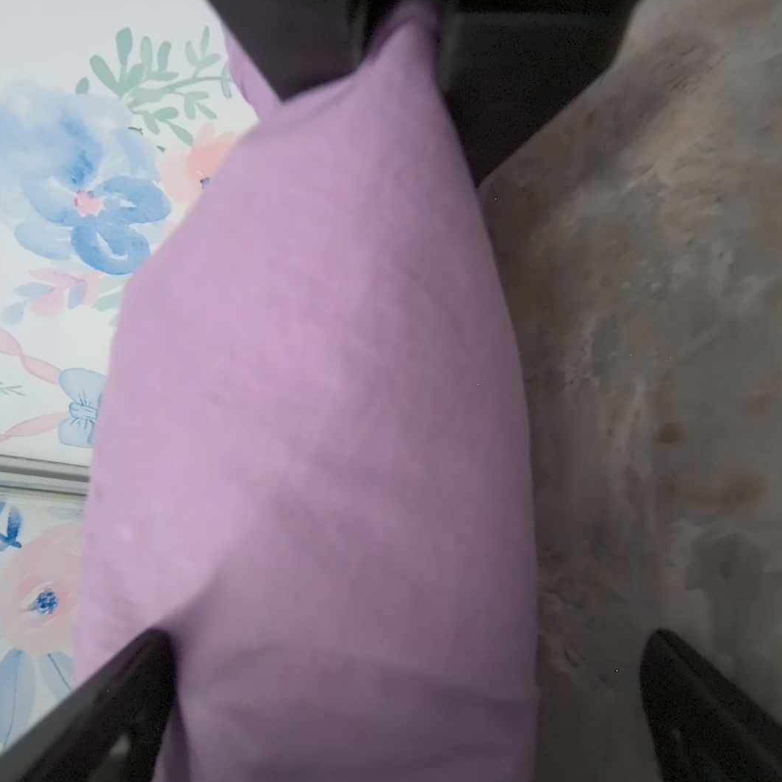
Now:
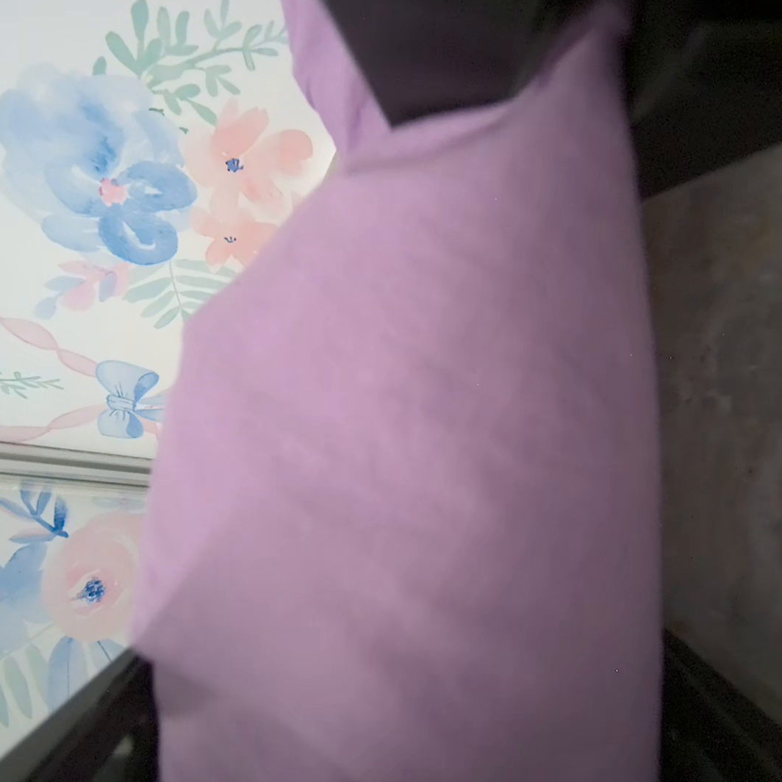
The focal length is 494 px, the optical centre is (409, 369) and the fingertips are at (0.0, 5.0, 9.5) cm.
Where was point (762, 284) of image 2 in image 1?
[622, 290]
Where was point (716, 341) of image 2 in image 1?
[592, 334]
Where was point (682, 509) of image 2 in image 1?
[565, 466]
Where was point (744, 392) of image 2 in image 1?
[608, 372]
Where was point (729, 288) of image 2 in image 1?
[601, 294]
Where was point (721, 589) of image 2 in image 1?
[589, 523]
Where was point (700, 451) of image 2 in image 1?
[578, 420]
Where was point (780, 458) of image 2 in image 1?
[628, 420]
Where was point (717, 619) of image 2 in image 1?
[585, 547]
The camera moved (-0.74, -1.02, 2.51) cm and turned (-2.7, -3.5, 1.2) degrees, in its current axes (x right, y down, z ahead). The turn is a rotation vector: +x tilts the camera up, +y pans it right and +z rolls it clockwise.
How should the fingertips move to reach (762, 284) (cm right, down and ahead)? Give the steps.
In image 1: (622, 290)
Lens distortion: small
Corrected for the turn = (622, 290) rotated by (2.7, 3.5, -1.2) degrees = (659, 258)
Parallax in x = 659 - 762 = -103 px
Pixels from centre = 659 - 409 = 250 px
Depth = (focal length * move right - pixels from centre * move ahead) / parallax = (494 * (-0.74) - 250 * 2.51) / (-103) = (-365.56 - 627.5) / (-103) = -993.06 / (-103) = 9.6 cm
Right of the camera = (x - centre x) * depth / focal length = (762 - 409) * 9.6 / 494 = 6.9 cm
Down from the camera = (y - centre y) * depth / focal length = (284 - 369) * 9.6 / 494 = -1.7 cm
Offset = (right, down, depth) - fingertips = (6.9, -1.7, 9.6) - (0.0, 5.0, 9.5) = (6.9, -6.7, 0.1) cm
Between the fingers? no
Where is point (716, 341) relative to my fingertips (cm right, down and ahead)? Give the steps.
In image 1: (592, 334)
Lens distortion: small
Corrected for the turn = (592, 334) rotated by (2.7, 3.5, -1.2) degrees = (627, 305)
Parallax in x = 627 - 716 = -89 px
Pixels from centre = 627 - 409 = 218 px
Depth = (focal length * move right - pixels from centre * move ahead) / parallax = (494 * (-0.74) - 218 * 2.51) / (-89) = (-365.56 - 547.18) / (-89) = -912.74 / (-89) = 10.3 cm
Right of the camera = (x - centre x) * depth / focal length = (716 - 409) * 10.3 / 494 = 6.4 cm
Down from the camera = (y - centre y) * depth / focal length = (341 - 369) * 10.3 / 494 = -0.6 cm
Offset = (right, down, depth) - fingertips = (6.4, -0.6, 10.3) - (0.0, 5.0, 9.5) = (6.4, -5.6, 0.8) cm
Between the fingers? no
